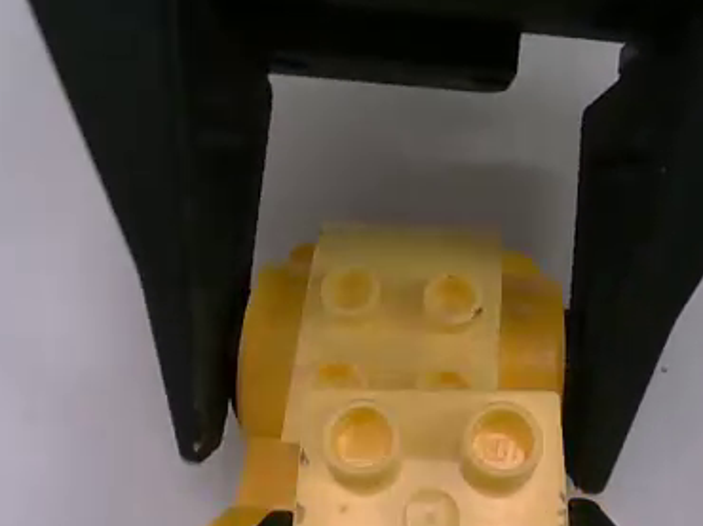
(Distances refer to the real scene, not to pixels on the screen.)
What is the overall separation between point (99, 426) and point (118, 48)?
83 millimetres

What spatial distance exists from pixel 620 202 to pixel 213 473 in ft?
0.301

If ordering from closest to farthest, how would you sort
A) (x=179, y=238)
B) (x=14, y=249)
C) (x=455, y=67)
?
1. (x=179, y=238)
2. (x=455, y=67)
3. (x=14, y=249)

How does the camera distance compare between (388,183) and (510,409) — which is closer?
(510,409)

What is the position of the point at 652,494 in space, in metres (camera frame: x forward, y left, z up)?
(0.137, -0.058, -0.045)

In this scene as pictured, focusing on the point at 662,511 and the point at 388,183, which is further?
the point at 388,183

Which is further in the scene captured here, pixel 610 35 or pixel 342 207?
pixel 342 207

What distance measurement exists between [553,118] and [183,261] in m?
0.116

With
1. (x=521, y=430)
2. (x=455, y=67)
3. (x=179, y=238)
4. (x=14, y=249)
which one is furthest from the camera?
(x=14, y=249)

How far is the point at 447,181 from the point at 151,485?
9.5cm

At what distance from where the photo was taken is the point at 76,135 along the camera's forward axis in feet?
0.645

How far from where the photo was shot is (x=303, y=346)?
116 mm

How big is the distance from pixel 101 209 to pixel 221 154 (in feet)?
0.245

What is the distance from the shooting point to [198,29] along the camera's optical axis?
107 millimetres

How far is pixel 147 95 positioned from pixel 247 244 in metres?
0.042

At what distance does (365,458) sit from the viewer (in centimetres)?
8.8

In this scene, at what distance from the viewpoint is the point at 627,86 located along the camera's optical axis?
122 mm

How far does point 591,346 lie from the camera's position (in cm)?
11.4

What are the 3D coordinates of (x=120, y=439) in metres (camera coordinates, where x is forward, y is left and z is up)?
(0.152, 0.046, -0.035)

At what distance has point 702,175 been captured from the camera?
3.83 inches

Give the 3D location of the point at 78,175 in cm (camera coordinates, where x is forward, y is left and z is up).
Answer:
(18.9, 6.6, 2.1)

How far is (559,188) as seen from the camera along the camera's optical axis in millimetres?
178

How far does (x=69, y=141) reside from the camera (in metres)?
0.196
